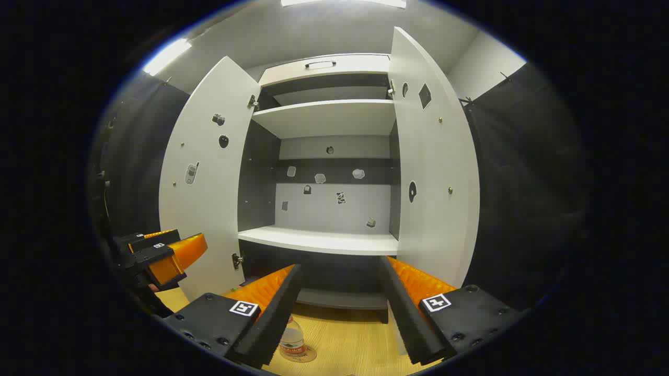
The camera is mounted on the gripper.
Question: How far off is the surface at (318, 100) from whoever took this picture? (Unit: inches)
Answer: 23.6 inches

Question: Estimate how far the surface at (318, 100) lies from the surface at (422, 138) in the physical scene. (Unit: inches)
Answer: 21.3 inches

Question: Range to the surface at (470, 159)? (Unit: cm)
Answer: 12.0 centimetres

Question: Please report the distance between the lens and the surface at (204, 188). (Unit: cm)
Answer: 32.6 centimetres

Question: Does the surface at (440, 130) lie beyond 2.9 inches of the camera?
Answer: yes

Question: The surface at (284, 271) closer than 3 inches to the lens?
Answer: no

